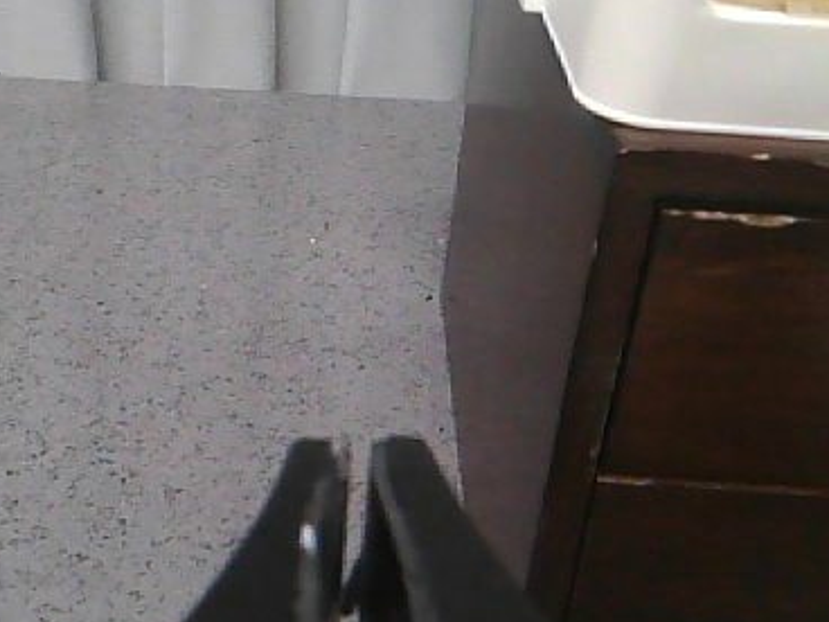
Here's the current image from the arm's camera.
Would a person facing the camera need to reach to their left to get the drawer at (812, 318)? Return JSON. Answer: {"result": "yes"}
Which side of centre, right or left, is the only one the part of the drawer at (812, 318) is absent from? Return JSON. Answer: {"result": "left"}
